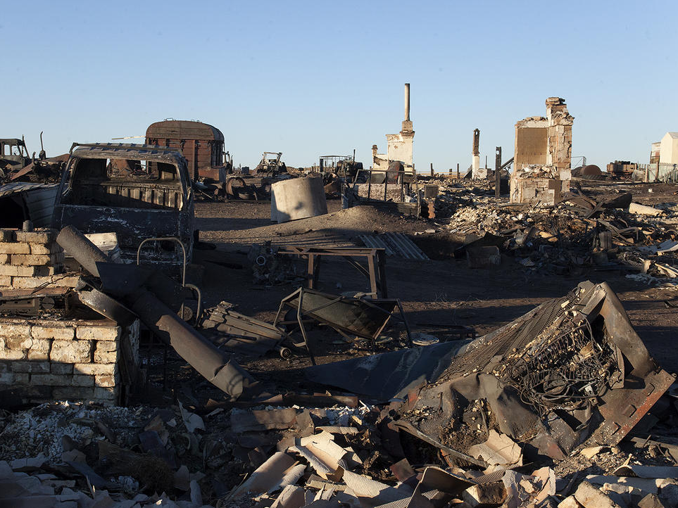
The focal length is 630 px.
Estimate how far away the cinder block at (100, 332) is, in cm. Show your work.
Edges: (76, 333), (118, 333)
Physical size ≈ 26.7 cm
Size in the image = 118 - 76 = 42 px
Distance from the camera = focal length × physical size / size in the image = 630 × 26.7 / 42 = 400.5 cm
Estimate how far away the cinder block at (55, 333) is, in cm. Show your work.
Edges: (31, 332), (74, 333)
Physical size ≈ 27.8 cm
Size in the image = √((74 - 31)² + (333 - 332)²) = 43 px
Distance from the camera = focal length × physical size / size in the image = 630 × 27.8 / 43 = 407.3 cm
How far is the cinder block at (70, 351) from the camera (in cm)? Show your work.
Edges: (50, 352), (90, 352)
Physical size ≈ 26.1 cm
Size in the image = 90 - 50 = 40 px
Distance from the camera = focal length × physical size / size in the image = 630 × 26.1 / 40 = 411.1 cm
